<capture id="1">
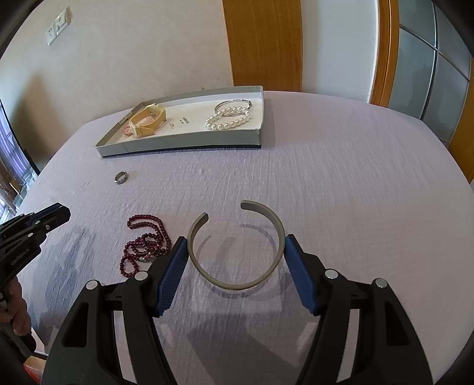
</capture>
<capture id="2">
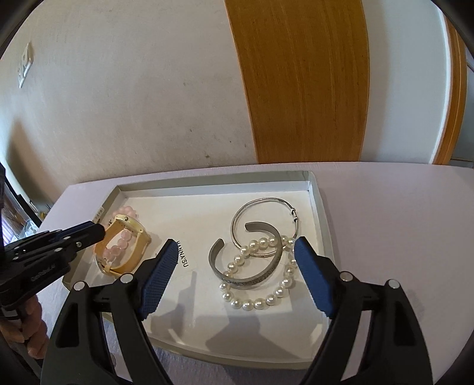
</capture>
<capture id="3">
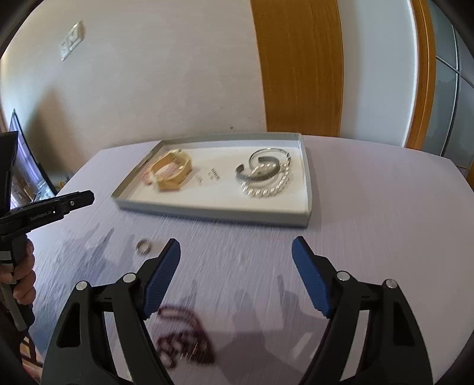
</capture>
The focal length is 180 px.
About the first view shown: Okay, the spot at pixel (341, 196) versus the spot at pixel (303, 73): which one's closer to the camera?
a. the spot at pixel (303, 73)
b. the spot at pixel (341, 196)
b. the spot at pixel (341, 196)
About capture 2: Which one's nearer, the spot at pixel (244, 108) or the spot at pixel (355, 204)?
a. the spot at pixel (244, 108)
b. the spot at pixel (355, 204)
b. the spot at pixel (355, 204)
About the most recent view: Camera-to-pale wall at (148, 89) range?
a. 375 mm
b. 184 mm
a. 375 mm
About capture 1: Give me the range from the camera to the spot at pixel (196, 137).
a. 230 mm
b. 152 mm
a. 230 mm
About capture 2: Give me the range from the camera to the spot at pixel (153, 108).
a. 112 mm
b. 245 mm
b. 245 mm
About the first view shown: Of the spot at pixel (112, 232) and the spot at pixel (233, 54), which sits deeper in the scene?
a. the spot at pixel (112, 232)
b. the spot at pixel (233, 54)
b. the spot at pixel (233, 54)
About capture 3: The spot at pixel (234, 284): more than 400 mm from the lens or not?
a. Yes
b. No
b. No
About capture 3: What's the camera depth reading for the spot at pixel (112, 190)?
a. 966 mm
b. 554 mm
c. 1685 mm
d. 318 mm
d. 318 mm
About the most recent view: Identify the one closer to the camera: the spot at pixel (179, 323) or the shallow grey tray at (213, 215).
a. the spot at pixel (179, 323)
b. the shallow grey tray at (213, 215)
a. the spot at pixel (179, 323)
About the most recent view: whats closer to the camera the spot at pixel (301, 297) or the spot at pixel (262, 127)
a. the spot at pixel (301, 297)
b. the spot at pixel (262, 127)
a. the spot at pixel (301, 297)
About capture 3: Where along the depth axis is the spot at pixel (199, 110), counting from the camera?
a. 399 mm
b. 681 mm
a. 399 mm
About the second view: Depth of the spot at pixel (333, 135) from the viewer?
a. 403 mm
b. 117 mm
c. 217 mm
c. 217 mm
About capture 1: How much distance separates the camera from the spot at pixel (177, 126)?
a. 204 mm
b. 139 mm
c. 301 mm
c. 301 mm
